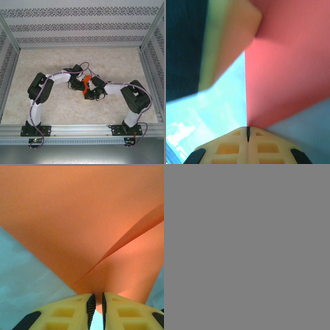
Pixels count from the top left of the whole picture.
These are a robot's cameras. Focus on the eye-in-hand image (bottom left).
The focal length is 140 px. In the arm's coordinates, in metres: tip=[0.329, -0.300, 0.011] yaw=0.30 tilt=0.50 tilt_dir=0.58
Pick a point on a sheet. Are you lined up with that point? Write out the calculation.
Sheet: pixel (90, 223)
Where the gripper would land: (96, 298)
Offset right in the image ≈ -0.004 m
Offset up in the image ≈ 0.051 m
Image right, in the arm's axes = (cos(yaw), sin(yaw)) = (cos(0.30), sin(0.30)) = (0.955, 0.296)
Image up, in the arm's axes = (-sin(yaw), cos(yaw)) = (-0.296, 0.955)
Move = offset right * image right + offset up * image up = -0.004 * (0.955, 0.296) + 0.051 * (-0.296, 0.955) = (-0.019, 0.048) m
Goal = tip + move = (0.329, -0.300) + (-0.019, 0.048) = (0.310, -0.252) m
Length of the move = sqrt((-0.019)^2 + 0.048^2) = 0.052 m
Lined up (within 0.02 m)? 0.052 >= 0.02, so no
